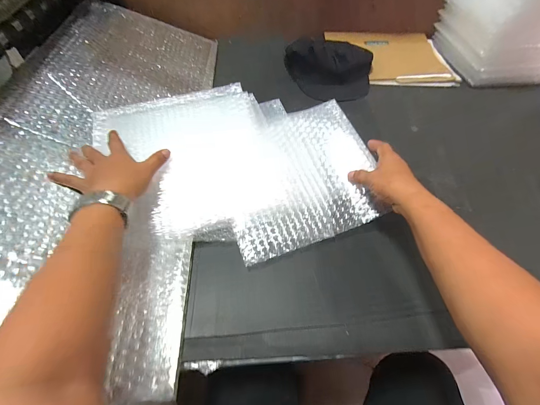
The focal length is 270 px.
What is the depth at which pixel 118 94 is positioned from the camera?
1.668ft

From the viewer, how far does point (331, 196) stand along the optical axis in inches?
17.04

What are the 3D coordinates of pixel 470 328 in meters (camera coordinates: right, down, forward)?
(0.199, 0.125, 0.267)

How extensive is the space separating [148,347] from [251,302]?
132 mm

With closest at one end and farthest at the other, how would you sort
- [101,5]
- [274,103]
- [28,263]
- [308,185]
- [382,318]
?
[28,263] < [382,318] < [308,185] < [274,103] < [101,5]

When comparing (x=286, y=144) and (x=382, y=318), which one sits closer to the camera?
(x=382, y=318)

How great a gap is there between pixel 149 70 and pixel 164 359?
0.549m

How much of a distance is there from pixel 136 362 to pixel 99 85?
470mm

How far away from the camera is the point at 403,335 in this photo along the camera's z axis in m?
0.351

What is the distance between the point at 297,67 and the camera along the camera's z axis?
63.8 centimetres

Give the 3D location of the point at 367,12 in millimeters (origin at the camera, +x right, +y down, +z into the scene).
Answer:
(267, -521, 741)

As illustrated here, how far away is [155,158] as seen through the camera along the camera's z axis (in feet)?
1.318

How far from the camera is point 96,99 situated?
0.481 meters

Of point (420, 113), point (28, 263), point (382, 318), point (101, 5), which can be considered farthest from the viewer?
point (101, 5)

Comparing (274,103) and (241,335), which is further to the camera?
(274,103)

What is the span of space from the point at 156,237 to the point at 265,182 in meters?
0.182

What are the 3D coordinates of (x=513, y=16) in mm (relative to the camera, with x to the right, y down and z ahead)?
(495, -378, 549)

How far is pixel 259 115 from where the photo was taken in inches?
18.84

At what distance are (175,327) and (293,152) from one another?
0.313 m

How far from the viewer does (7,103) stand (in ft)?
1.352

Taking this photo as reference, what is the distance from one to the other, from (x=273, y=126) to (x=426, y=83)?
43.5cm

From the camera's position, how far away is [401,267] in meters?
0.392

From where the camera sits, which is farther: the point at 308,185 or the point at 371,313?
the point at 308,185
